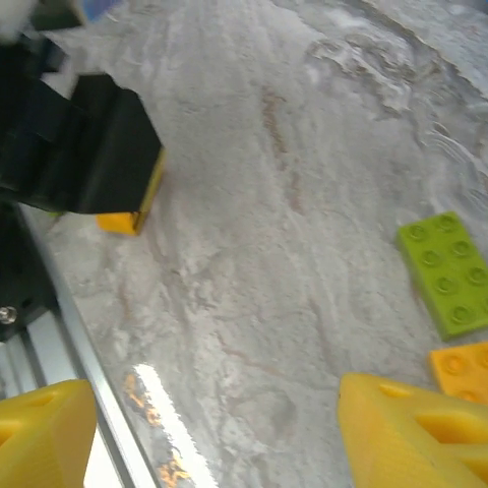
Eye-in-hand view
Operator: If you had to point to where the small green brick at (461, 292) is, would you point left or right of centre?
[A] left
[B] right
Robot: B
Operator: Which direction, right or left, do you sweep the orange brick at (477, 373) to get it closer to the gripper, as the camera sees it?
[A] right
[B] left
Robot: B
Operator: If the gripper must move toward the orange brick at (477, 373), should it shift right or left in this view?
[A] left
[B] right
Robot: B
